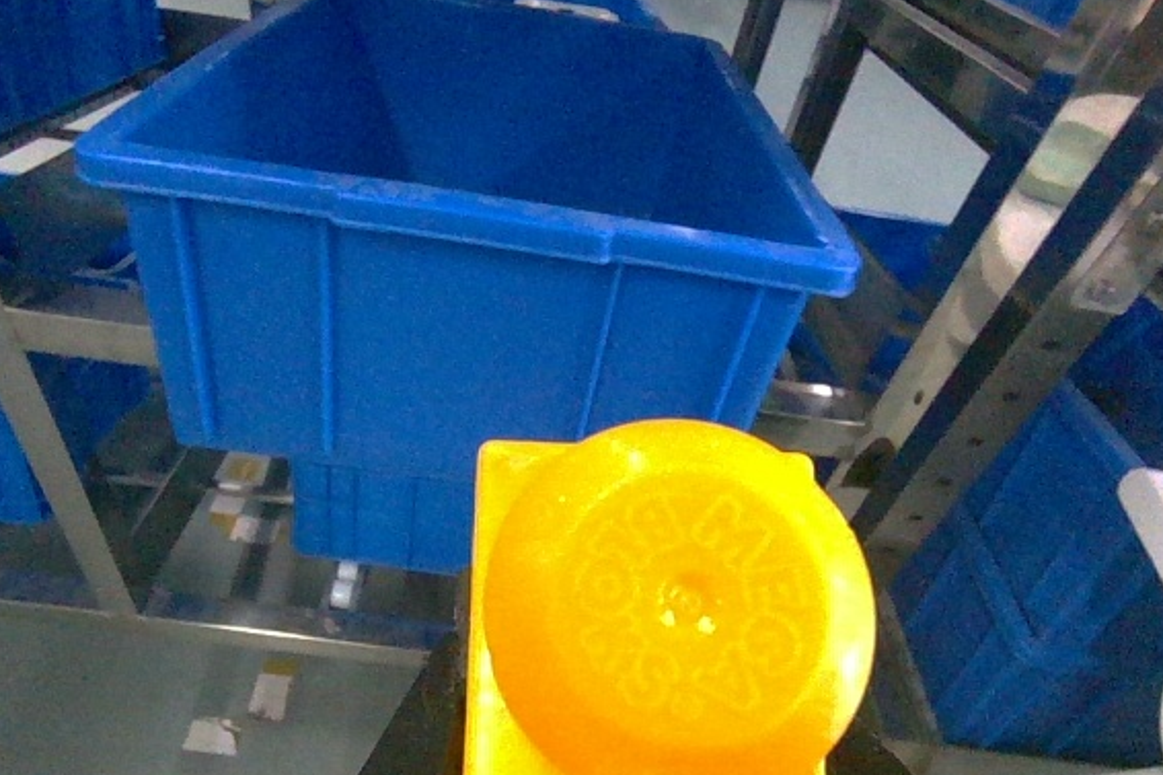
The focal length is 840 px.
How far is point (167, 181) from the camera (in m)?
0.349
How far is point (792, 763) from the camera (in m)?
0.064
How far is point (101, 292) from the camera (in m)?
0.591
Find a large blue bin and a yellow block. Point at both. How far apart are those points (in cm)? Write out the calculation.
Large blue bin: pixel (442, 223), depth ~ 35.3 cm
Yellow block: pixel (670, 640), depth ~ 6.5 cm
Offset in the image plane ~ 12.9 cm
Depth offset = 35.3 - 6.5 = 28.8 cm
Total distance = sqrt(offset in the image plane**2 + depth offset**2) = sqrt(12.9**2 + 28.8**2) = 31.6 cm
